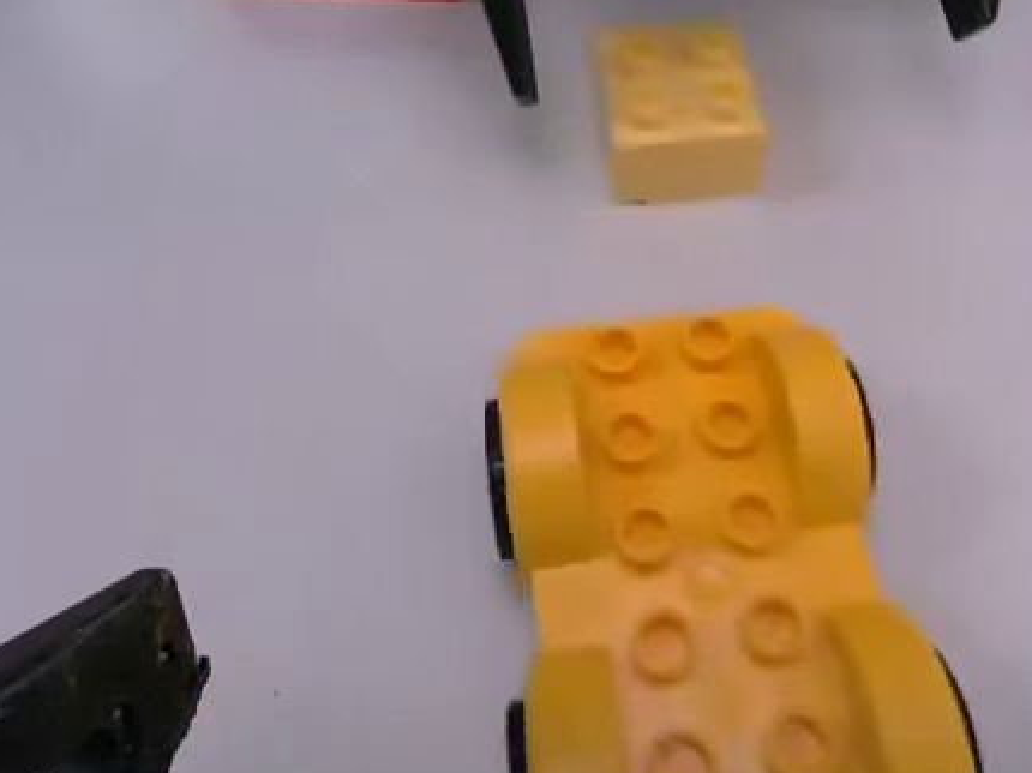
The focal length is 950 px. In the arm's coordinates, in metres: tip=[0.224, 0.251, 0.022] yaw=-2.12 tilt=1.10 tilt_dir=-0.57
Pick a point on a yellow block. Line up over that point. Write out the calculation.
Yellow block: at (730, 690)
Where the gripper would land: (640, 708)
Error right in the image ≈ 0.012 m
Error up in the image ≈ 0.003 m
Image right, in the arm's axes = (cos(yaw), sin(yaw)) = (cos(-2.12), sin(-2.12)) = (-0.522, -0.853)
Image up, in the arm's axes = (-sin(yaw), cos(yaw)) = (0.853, -0.522)
Move = error right × image right + error up × image up = 0.012 × (-0.522, -0.853) + 0.003 × (0.853, -0.522) = (-0.004, -0.012) m
New position = tip + move = (0.224, 0.251) + (-0.004, -0.012) = (0.220, 0.239) m
Length of the move = √((-0.004)² + (-0.012)²) = 0.013 m
Lined up before the move (within 0.02 m)? 0.013 < 0.02, so yes
